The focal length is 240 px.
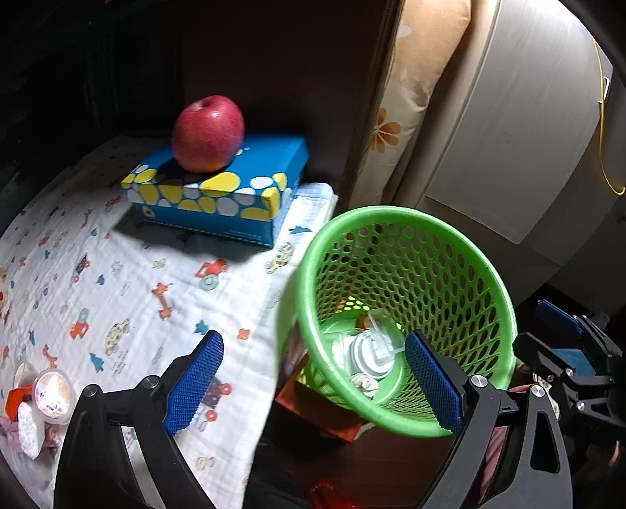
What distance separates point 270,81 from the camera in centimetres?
25.8

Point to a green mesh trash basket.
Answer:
[407,243]

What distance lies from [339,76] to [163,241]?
320mm

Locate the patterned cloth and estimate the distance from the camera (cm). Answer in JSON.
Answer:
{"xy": [117, 282], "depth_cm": 23.7}

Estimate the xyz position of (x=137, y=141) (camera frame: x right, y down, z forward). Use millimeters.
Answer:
(-484, -345, 467)

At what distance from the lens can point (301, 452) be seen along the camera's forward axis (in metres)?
0.58

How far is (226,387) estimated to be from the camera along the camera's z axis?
0.19 meters

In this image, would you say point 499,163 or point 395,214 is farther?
point 499,163

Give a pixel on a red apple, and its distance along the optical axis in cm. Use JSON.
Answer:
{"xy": [208, 133], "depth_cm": 19.5}

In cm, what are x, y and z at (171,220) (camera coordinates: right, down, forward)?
(-19.0, -6.2, 28.2)

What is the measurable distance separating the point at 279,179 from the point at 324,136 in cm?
13.0

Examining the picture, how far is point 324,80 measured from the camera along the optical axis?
0.801ft

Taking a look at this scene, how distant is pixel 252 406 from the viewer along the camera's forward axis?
7.26 inches

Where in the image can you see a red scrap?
(16,399)

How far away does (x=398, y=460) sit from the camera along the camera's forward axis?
58.2 centimetres

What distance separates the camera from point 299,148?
287 mm

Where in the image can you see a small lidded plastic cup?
(53, 396)

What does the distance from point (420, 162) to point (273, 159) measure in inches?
21.67

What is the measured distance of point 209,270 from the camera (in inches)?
10.30

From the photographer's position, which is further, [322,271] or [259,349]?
[322,271]

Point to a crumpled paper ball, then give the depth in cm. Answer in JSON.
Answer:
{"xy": [364, 384], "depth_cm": 33.8}

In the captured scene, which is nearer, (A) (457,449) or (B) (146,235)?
(A) (457,449)

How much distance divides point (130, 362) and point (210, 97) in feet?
0.98
